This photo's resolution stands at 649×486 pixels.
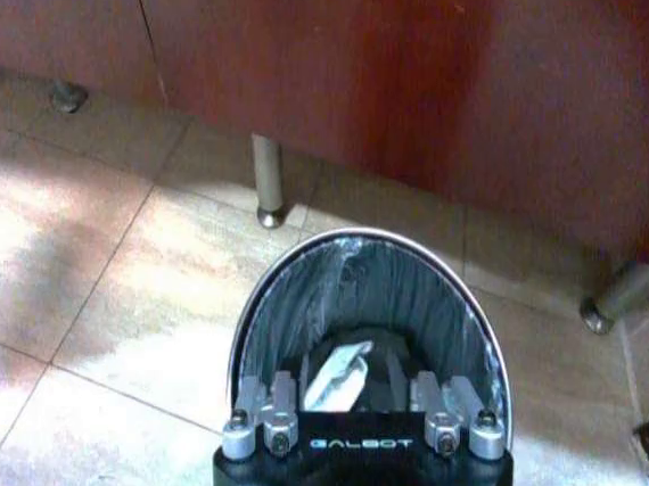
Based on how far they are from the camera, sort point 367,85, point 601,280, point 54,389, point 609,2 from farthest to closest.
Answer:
point 601,280 > point 54,389 > point 367,85 > point 609,2

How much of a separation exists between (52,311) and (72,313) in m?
0.031

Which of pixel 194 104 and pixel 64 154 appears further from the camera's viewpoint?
pixel 64 154

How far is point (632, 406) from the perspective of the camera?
56.1cm

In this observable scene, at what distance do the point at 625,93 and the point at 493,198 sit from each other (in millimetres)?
153

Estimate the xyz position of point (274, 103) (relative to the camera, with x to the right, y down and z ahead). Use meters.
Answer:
(-0.063, -0.132, 0.469)

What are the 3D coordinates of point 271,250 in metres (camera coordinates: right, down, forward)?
(-0.094, 0.011, 0.660)

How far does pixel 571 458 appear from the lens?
51.9cm

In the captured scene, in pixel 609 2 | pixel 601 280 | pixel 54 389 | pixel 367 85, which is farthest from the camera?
pixel 601 280

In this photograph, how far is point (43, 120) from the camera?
77.1 centimetres

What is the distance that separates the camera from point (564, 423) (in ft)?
1.779

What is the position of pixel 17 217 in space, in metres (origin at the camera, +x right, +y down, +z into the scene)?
(-0.542, -0.033, 0.656)

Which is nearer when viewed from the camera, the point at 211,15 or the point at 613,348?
the point at 211,15

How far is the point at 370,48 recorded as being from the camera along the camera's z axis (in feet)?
1.282

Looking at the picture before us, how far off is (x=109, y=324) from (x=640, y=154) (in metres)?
0.710

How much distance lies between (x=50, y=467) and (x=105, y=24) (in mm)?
435

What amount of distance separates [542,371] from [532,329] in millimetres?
56

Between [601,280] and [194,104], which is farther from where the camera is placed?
[601,280]

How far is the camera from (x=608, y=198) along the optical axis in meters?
0.415

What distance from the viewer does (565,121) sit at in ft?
1.233

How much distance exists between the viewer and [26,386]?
0.527 meters

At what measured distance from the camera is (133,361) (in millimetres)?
552

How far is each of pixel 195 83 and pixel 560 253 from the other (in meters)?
0.666
